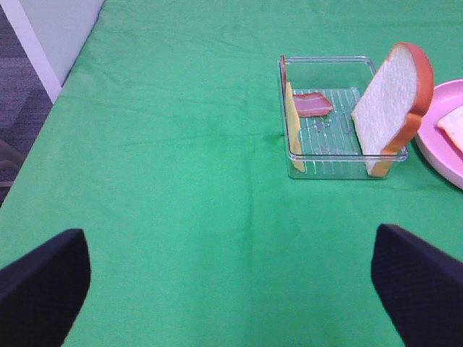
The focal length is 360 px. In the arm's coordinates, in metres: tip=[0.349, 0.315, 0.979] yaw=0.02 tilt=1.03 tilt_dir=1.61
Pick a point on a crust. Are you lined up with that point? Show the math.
Crust: at (425, 74)
Going straight down, the gripper lands: below the image
Error right in the image: about 0.194 m
Error up in the image: about 0.237 m
Image right, in the arm's axes = (cos(yaw), sin(yaw)) = (cos(0.02), sin(0.02)) = (1.000, 0.020)
Image up, in the arm's axes = (-sin(yaw), cos(yaw)) = (-0.020, 1.000)
Move = error right * image right + error up * image up = 0.194 * (1.000, 0.020) + 0.237 * (-0.020, 1.000) = (0.189, 0.241) m
Goal = tip + move = (0.349, 0.315) + (0.189, 0.241) = (0.538, 0.556) m
Distance to move = sqrt(0.189^2 + 0.241^2) = 0.306 m
Lined up (within 0.02 m)? 0.306 >= 0.02, so no
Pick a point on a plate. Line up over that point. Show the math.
Plate: at (444, 157)
Going straight down, the gripper lands: below the image
Error right in the image: about 0.266 m
Error up in the image: about 0.227 m
Image right, in the arm's axes = (cos(yaw), sin(yaw)) = (cos(0.02), sin(0.02)) = (1.000, 0.020)
Image up, in the arm's axes = (-sin(yaw), cos(yaw)) = (-0.020, 1.000)
Move = error right * image right + error up * image up = 0.266 * (1.000, 0.020) + 0.227 * (-0.020, 1.000) = (0.261, 0.232) m
Goal = tip + move = (0.349, 0.315) + (0.261, 0.232) = (0.610, 0.547) m
Distance to move = sqrt(0.261^2 + 0.232^2) = 0.349 m
Lined up already (within 0.02 m)? 0.349 >= 0.02, so no
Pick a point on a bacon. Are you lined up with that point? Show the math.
Bacon: at (311, 104)
Going straight down, the gripper lands: below the image
Error right in the image: about 0.117 m
Error up in the image: about 0.331 m
Image right, in the arm's axes = (cos(yaw), sin(yaw)) = (cos(0.02), sin(0.02)) = (1.000, 0.020)
Image up, in the arm's axes = (-sin(yaw), cos(yaw)) = (-0.020, 1.000)
Move = error right * image right + error up * image up = 0.117 * (1.000, 0.020) + 0.331 * (-0.020, 1.000) = (0.110, 0.333) m
Goal = tip + move = (0.349, 0.315) + (0.110, 0.333) = (0.459, 0.648) m
Distance to move = sqrt(0.110^2 + 0.333^2) = 0.351 m
Lined up (within 0.02 m)? 0.351 >= 0.02, so no
